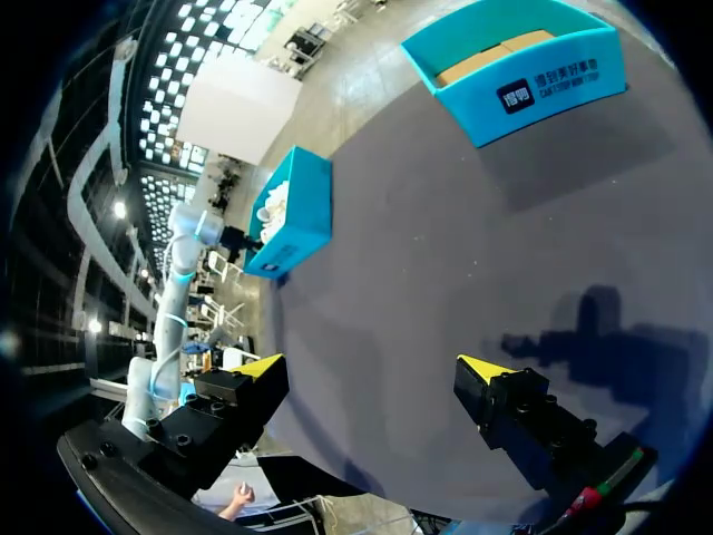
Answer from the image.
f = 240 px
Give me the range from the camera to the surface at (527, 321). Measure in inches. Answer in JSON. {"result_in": 10.0}
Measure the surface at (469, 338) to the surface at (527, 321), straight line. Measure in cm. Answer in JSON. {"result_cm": 8.9}
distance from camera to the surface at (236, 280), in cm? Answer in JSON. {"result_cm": 458.6}
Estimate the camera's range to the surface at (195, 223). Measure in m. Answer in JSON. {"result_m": 0.557}
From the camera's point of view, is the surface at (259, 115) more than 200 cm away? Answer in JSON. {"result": true}
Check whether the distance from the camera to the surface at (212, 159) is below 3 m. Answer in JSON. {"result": false}
